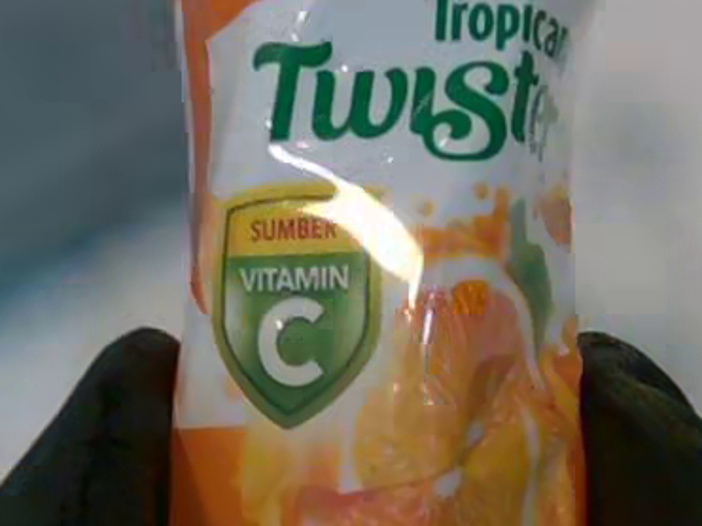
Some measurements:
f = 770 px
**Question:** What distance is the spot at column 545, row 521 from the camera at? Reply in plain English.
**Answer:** 7.4cm from the camera.

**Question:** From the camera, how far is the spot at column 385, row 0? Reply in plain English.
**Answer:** 7.8cm.

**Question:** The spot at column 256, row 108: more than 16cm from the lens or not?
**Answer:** No.

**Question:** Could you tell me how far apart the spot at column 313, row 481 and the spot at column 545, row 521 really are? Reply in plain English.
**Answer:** Around 2.3cm, point to point.

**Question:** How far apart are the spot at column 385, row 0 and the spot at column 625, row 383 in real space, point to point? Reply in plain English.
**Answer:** My estimate is 4.6cm.

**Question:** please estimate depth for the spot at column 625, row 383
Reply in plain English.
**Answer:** The spot at column 625, row 383 sits about 8.3cm away.

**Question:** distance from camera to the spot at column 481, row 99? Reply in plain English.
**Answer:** It's 7.8cm away.

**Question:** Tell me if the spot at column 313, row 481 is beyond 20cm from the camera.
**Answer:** No.

